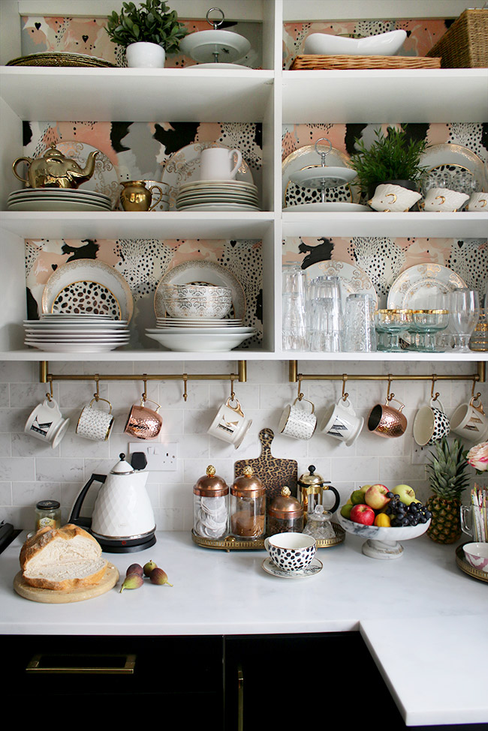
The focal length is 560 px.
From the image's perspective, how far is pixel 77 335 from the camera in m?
1.54

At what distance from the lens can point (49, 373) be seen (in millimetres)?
1818

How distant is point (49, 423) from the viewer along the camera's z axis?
5.74 ft

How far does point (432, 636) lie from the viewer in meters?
1.23

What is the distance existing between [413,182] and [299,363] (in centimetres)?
64

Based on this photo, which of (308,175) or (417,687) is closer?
(417,687)

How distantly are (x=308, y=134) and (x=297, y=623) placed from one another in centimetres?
145

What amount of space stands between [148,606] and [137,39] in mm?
1519

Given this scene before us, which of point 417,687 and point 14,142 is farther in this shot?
point 14,142

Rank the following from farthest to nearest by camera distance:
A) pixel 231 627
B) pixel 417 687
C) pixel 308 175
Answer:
pixel 308 175 > pixel 231 627 > pixel 417 687

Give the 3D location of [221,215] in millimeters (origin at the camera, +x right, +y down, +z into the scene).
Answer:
(-62, -404, 1516)

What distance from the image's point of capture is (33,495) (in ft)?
6.06

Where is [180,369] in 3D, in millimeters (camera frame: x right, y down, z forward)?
(-206, 12, 1831)

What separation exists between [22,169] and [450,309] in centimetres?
139

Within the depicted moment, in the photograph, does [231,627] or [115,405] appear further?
[115,405]

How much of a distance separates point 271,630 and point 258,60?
1659mm

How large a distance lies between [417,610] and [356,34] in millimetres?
1710

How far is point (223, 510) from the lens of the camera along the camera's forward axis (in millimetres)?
1708

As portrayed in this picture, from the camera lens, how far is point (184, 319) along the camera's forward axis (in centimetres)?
153

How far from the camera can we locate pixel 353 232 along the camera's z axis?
1742 mm

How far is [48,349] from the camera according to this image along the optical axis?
1.56 meters

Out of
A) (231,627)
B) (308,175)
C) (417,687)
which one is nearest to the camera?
(417,687)

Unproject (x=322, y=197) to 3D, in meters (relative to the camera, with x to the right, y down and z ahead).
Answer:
(0.23, -0.49, 1.64)
